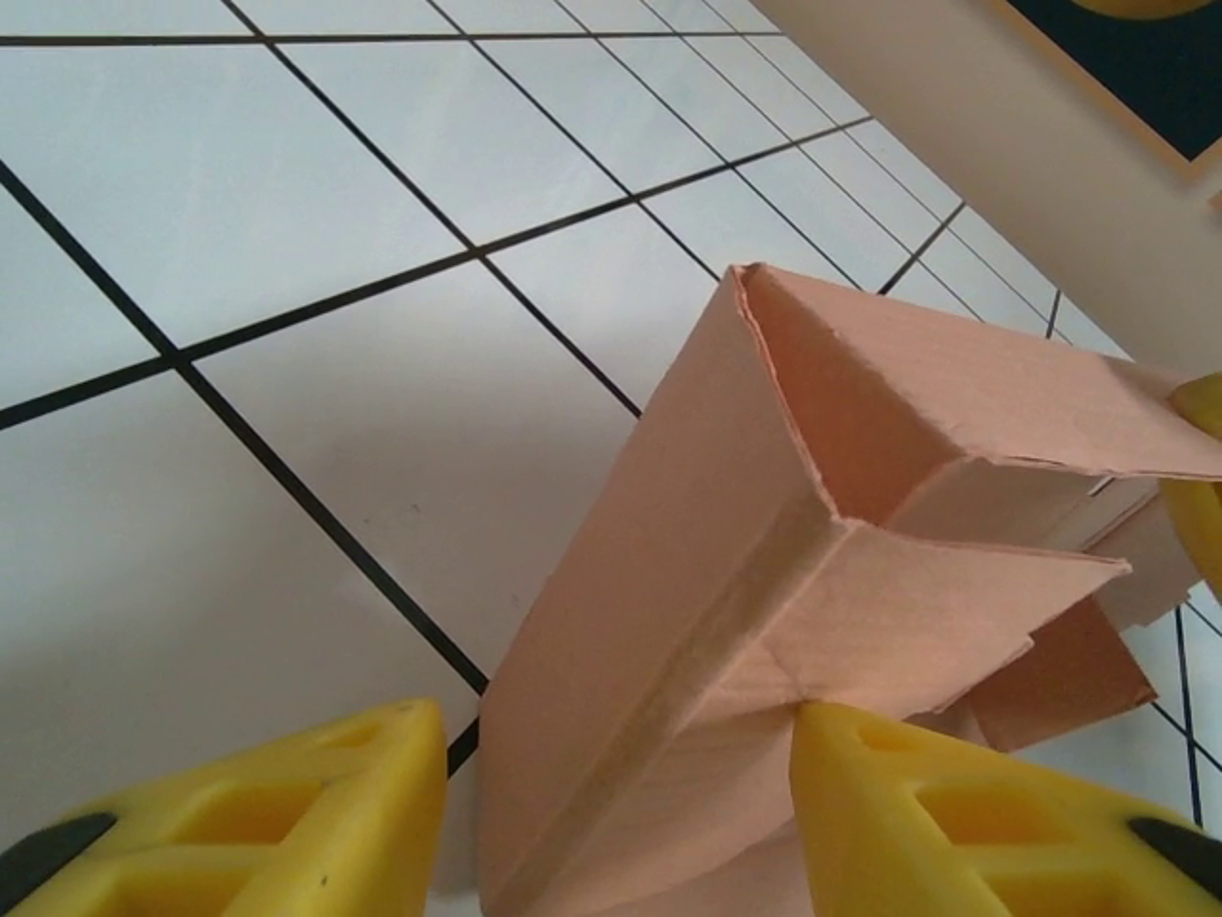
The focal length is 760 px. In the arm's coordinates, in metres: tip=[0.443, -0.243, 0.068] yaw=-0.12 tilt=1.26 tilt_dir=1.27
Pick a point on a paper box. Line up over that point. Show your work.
Paper box: at (812, 562)
Where the gripper would land: (618, 737)
Offset right in the picture ≈ -0.003 m
Offset up in the picture ≈ 0.002 m
Picture right, in the arm's axes = (cos(yaw), sin(yaw)) = (cos(-0.12), sin(-0.12)) = (0.993, -0.120)
Picture up, in the arm's axes = (-sin(yaw), cos(yaw)) = (0.120, 0.993)
Move = offset right × picture right + offset up × picture up = -0.003 × (0.993, -0.120) + 0.002 × (0.120, 0.993) = (-0.003, 0.002) m
New position = tip + move = (0.443, -0.243) + (-0.003, 0.002) = (0.440, -0.241) m
Distance to move = √((-0.003)² + 0.002²) = 0.004 m
Lined up before the move (within 0.02 m)? 0.004 < 0.02, so yes
